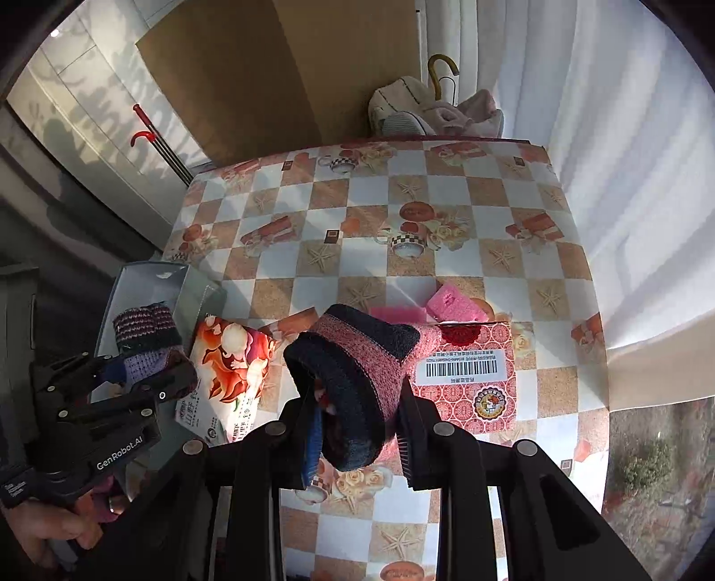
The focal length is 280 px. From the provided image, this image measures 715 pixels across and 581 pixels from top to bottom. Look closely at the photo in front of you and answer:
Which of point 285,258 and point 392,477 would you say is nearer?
point 392,477

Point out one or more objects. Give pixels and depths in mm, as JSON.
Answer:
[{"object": "barcode label", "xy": [464, 380], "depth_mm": 166}]

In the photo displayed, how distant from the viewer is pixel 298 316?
368 mm

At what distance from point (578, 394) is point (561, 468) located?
0.100m

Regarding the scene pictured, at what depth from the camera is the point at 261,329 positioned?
0.371 m

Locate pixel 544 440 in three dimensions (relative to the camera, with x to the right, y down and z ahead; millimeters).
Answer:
(230, 168, 258)

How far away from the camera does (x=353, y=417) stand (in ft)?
0.296

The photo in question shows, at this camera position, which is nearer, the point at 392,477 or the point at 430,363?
the point at 430,363

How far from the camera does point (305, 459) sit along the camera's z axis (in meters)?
0.071

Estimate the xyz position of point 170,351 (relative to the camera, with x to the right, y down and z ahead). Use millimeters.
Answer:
(-136, 33, 162)

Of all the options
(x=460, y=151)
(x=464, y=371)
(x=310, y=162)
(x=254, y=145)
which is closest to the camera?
(x=464, y=371)

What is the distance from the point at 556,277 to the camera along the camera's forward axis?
32.5cm

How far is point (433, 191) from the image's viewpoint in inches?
15.95

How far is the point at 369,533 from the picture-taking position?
0.252m

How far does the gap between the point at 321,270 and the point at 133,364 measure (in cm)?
28.2

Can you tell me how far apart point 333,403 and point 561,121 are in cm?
54.3

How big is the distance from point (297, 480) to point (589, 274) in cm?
46.0

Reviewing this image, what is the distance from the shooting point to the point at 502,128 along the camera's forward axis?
49.8 cm
